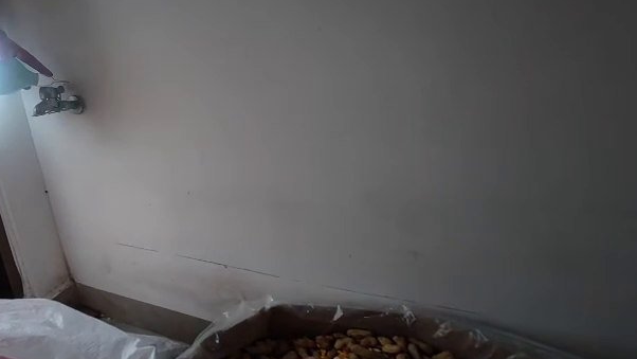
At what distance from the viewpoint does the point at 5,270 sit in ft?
1.876

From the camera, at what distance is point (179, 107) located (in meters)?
0.539

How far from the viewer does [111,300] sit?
0.741m

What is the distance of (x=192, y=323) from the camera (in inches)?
28.33

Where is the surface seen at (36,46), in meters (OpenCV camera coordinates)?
(-0.502, -0.336, 0.460)

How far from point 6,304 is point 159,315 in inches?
17.15

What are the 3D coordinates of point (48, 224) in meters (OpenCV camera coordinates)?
(-0.611, 0.158, 0.643)

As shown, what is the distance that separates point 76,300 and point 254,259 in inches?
23.15

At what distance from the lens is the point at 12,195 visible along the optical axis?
1.783 ft

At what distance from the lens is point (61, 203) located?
0.633 meters

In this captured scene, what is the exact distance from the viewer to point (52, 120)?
53.2 cm

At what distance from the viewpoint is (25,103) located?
1.699 ft

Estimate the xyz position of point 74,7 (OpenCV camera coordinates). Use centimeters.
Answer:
(-41.1, -41.6, 45.8)

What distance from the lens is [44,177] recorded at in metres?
0.606
